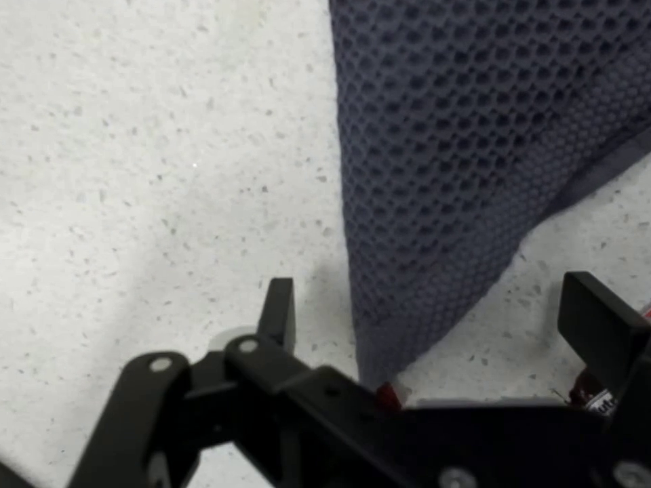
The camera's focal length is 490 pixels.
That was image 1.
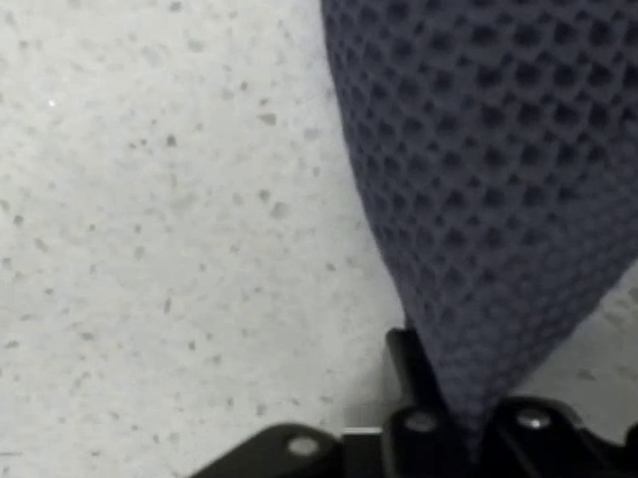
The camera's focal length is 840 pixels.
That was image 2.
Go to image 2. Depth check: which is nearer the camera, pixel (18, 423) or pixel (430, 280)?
pixel (430, 280)
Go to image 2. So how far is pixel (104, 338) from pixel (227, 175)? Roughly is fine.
about 2in
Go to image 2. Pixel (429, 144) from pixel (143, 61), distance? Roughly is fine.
about 2in
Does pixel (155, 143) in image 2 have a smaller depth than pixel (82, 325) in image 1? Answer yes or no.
yes
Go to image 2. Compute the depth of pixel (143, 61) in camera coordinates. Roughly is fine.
about 7in
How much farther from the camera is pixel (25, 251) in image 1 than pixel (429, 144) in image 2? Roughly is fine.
2in
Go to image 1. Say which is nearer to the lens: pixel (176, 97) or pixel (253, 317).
pixel (176, 97)
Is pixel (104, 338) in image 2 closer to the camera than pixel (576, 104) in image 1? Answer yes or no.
no
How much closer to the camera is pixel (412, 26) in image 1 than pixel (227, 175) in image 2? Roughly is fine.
2in
